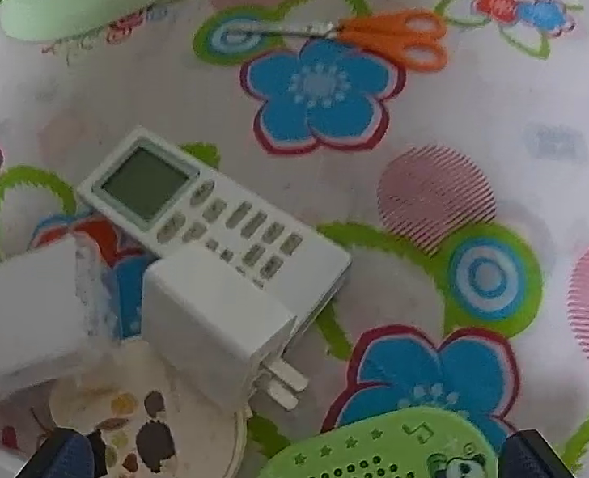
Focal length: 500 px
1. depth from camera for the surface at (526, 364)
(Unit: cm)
17.7
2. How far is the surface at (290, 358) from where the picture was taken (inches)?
7.3
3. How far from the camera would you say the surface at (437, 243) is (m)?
0.204
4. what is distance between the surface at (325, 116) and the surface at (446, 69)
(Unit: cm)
7.5
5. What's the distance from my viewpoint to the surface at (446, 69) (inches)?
9.9
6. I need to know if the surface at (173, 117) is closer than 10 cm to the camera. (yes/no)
no
